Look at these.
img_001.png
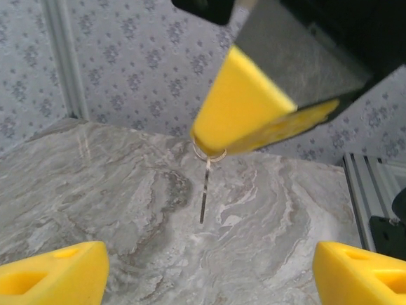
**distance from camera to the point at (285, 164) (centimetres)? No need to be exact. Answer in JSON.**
{"value_cm": 59}

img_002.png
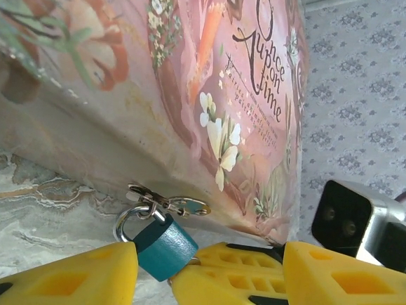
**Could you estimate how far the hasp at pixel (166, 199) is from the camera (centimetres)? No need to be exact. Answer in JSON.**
{"value_cm": 12}

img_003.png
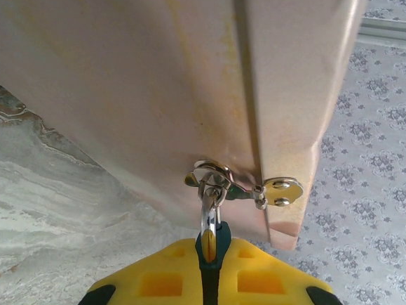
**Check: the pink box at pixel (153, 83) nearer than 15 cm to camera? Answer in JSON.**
{"value": true}

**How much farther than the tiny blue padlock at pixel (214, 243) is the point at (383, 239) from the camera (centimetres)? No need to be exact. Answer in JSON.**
{"value_cm": 51}

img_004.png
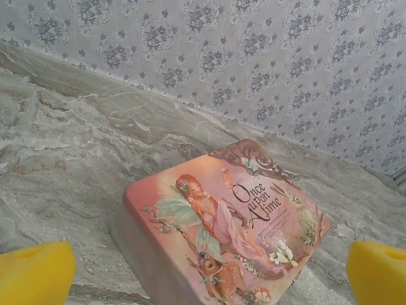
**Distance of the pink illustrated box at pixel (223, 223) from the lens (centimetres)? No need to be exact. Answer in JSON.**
{"value_cm": 30}

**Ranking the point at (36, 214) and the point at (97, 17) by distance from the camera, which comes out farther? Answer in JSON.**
{"value": "point at (97, 17)"}

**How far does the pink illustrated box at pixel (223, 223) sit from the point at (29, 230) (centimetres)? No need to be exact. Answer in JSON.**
{"value_cm": 21}

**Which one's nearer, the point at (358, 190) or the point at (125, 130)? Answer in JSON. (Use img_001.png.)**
{"value": "point at (358, 190)"}

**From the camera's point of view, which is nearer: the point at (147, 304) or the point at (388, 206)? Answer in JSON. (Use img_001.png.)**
{"value": "point at (147, 304)"}

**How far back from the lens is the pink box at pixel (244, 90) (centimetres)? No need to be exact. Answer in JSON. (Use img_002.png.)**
{"value_cm": 13}

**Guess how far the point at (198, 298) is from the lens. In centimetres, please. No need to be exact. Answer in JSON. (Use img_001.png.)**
{"value_cm": 34}

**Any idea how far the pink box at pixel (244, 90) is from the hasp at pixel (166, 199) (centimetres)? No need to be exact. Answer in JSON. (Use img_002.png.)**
{"value_cm": 6}

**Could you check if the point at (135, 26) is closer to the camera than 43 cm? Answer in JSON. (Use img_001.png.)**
{"value": false}

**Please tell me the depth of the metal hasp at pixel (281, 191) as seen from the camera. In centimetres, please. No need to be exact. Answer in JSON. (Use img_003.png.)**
{"value_cm": 8}

